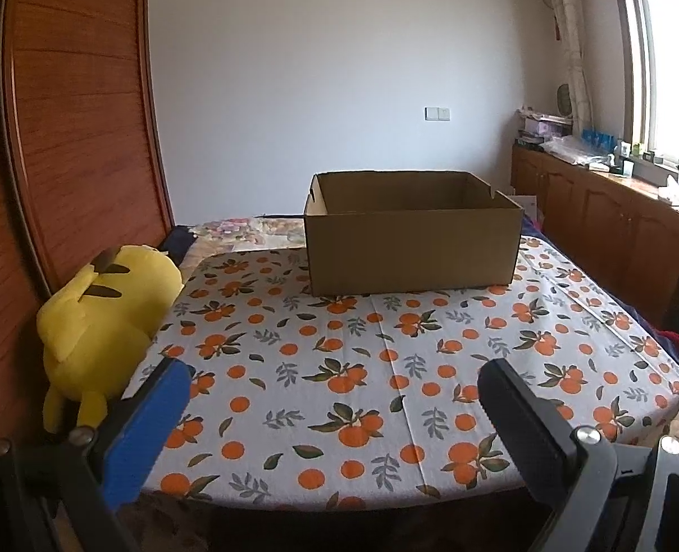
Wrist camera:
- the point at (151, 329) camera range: 622 millimeters
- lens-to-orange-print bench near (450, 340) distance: 388 millimeters
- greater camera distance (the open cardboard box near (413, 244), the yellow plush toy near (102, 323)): the yellow plush toy
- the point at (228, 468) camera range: 248 millimeters
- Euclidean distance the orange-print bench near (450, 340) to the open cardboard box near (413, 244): 132 millimeters
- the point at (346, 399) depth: 320 millimeters
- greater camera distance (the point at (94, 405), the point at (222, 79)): the point at (222, 79)
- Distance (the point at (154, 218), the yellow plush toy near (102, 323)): 711 millimeters
